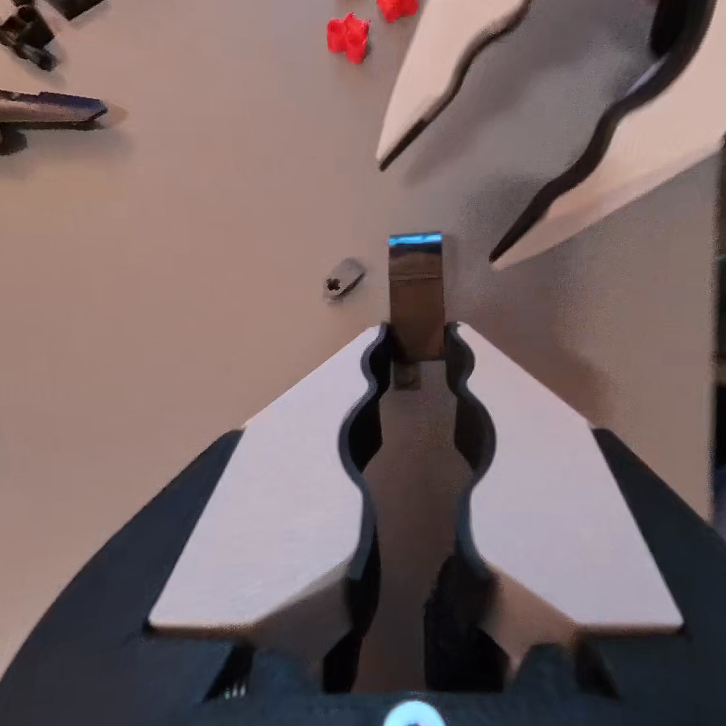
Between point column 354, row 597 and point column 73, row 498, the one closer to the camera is point column 354, row 597.
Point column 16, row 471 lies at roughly 15.5 centimetres from the camera.
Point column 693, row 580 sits 6.2 centimetres from the camera.
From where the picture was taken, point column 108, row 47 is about 19.3 centimetres away.
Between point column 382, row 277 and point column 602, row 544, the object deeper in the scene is point column 382, row 277.
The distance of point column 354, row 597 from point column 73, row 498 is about 11.6 centimetres.
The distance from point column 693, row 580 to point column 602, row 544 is 1.2 centimetres.
